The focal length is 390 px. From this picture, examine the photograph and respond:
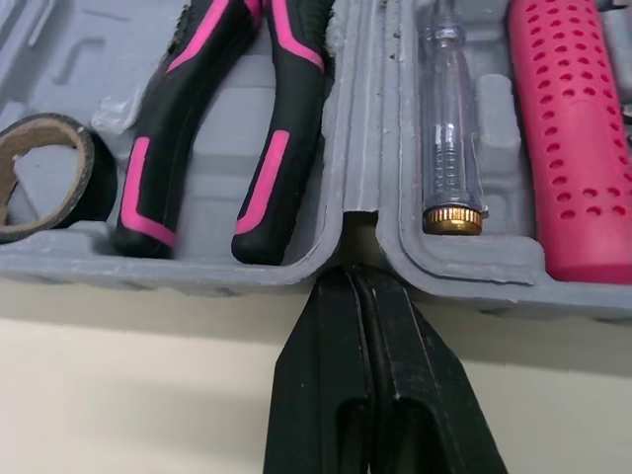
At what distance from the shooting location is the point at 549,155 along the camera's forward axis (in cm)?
8.8

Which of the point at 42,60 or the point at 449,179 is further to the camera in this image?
the point at 42,60

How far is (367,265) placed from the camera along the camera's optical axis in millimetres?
89

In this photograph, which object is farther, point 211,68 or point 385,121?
point 211,68

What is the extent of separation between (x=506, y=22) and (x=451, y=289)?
92mm

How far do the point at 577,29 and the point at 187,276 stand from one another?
0.112 meters

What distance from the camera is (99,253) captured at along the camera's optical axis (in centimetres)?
9.3

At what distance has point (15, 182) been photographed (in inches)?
4.45

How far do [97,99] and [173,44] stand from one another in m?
0.029

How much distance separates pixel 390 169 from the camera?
8.2 cm

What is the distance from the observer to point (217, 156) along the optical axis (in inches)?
4.35

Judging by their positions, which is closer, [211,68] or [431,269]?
[431,269]

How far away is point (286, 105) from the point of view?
0.325ft

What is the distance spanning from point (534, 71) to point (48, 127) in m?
0.135

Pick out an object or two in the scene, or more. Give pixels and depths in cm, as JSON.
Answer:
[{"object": "open case", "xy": [355, 118], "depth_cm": 9.0}]

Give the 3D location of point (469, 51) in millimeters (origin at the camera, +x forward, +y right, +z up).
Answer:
(115, 45, 56)

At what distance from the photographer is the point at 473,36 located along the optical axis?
0.116m

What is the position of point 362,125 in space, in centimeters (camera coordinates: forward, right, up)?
(8.8, 1.0, 2.6)
